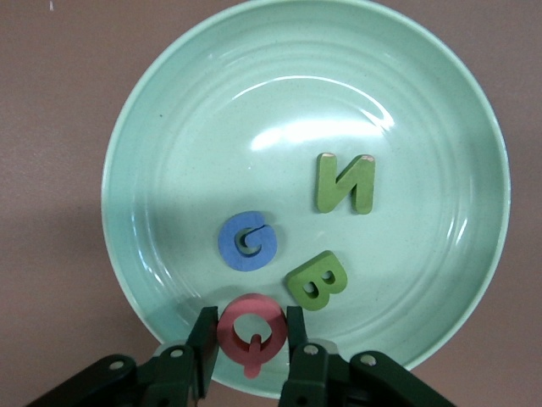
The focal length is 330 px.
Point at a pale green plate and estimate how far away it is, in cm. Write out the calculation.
Location: (275, 84)
Edges: (107, 154), (509, 198)
Span in pixels = √((509 − 107)² + (198 − 154)²) = 404 px
Actual span ≈ 19.2 cm
Distance from the camera = focal length × actual span / span in pixels = 330 × 19.2 / 404 = 15.7 cm
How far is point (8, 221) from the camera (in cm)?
18.0
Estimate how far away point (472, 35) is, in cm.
17.4
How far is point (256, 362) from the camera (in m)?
0.15
